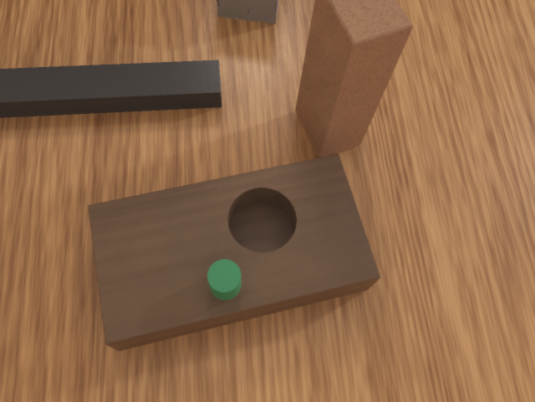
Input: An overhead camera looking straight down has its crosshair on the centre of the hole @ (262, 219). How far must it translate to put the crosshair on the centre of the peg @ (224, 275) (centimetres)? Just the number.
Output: 3.9
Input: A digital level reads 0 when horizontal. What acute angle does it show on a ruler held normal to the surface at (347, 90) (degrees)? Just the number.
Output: 0
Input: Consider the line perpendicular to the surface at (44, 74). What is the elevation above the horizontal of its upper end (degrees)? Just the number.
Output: 90
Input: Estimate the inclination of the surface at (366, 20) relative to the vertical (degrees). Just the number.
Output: 90
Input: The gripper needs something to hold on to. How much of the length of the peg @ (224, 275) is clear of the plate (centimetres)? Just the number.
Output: 1.7
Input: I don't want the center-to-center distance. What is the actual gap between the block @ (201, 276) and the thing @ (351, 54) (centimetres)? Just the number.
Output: 1.2
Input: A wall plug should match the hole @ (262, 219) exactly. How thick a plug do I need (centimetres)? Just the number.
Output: 3.6
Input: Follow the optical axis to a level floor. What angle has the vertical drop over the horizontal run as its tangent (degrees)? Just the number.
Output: 67
